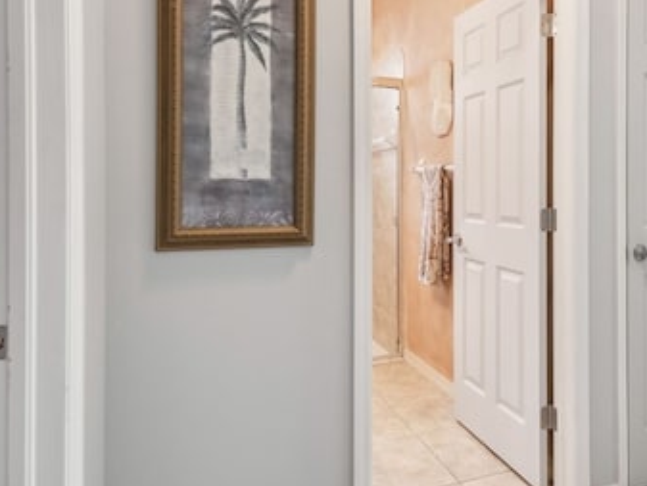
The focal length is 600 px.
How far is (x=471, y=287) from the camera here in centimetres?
284

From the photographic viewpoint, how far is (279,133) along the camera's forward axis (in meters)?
1.73

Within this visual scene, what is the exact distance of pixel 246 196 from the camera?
173cm

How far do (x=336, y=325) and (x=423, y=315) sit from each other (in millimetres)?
2114

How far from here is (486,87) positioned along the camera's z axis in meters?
2.59

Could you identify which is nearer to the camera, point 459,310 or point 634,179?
point 634,179

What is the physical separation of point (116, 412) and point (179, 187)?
595mm

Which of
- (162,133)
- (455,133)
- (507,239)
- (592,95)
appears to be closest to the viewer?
(162,133)

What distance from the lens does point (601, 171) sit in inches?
80.9

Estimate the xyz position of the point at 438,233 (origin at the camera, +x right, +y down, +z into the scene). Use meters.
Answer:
(0.67, -0.06, 3.41)

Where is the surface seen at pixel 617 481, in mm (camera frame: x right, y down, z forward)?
(1097, 891, 2170)

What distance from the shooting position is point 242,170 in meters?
1.72

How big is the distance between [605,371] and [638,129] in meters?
0.92

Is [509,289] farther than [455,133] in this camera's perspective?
No

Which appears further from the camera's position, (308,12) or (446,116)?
(446,116)

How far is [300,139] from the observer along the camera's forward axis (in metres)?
1.74

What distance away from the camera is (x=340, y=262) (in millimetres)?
1831

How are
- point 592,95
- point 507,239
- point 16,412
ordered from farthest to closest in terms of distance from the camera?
point 507,239 → point 592,95 → point 16,412

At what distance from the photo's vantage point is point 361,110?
1799mm

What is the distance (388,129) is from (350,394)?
2855 mm

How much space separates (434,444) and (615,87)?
1769mm

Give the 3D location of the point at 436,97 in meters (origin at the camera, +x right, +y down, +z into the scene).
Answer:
(0.67, -0.86, 3.43)

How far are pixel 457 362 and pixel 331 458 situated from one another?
4.40 ft
